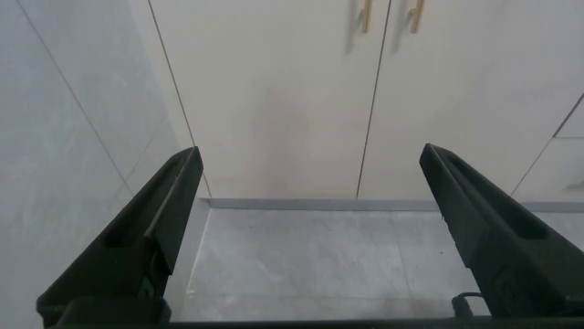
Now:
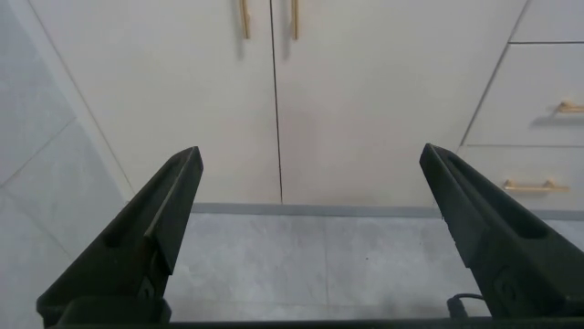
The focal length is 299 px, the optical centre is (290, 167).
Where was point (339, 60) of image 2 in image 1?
[445, 54]
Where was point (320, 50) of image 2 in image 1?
[429, 44]
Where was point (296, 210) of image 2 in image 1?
[361, 203]
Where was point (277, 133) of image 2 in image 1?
[367, 127]
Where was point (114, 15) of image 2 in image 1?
[234, 10]
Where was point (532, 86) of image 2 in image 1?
out of view
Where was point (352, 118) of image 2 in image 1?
[443, 111]
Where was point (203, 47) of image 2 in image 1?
[315, 42]
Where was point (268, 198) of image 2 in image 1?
[342, 191]
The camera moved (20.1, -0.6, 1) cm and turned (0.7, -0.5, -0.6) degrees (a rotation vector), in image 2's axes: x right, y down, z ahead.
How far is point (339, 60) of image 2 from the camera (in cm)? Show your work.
Match in image 1: (445, 54)
Lens distortion: small
Corrected for the turn = (445, 54) rotated by (-0.7, 0.5, 0.6) degrees = (449, 59)
Shift in x = 449 - 339 = 110 px
Pixels from centre = 449 - 290 = 159 px
Depth = (focal length * move right - pixels from centre * move ahead) / shift = (299 * 20.1 - 159 * 1) / 110 = (6009.9 - 159) / 110 = 5850.9 / 110 = 53.2 cm
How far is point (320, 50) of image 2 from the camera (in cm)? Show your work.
Match in image 1: (429, 44)
Lens distortion: small
Corrected for the turn = (429, 44) rotated by (-0.7, 0.5, 0.6) degrees = (433, 49)
Shift in x = 433 - 320 = 113 px
Pixels from centre = 433 - 290 = 143 px
Depth = (focal length * move right - pixels from centre * move ahead) / shift = (299 * 20.1 - 143 * 1) / 113 = (6009.9 - 143) / 113 = 5866.9 / 113 = 51.9 cm
